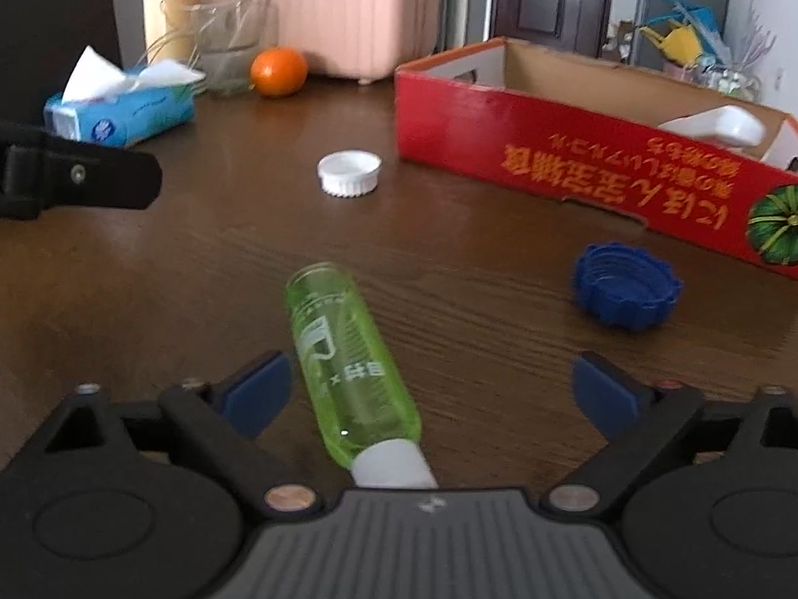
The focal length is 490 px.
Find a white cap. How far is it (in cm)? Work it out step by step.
Position in the image: (348, 173)
Endpoints: (317, 174), (379, 174)
Size in pixels = 379 - 317 = 62 px
True size ≈ 4.1 cm
Depth = focal length × true size / size in pixels = 490 × 4.1 / 62 = 32.4 cm
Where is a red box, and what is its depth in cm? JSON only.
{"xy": [595, 158], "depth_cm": 28.9}
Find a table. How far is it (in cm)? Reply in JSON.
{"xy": [172, 293], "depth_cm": 21.8}
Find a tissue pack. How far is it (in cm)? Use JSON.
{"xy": [119, 107], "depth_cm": 34.7}
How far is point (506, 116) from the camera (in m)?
0.30
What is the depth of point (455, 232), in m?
0.28
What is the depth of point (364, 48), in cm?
50.9
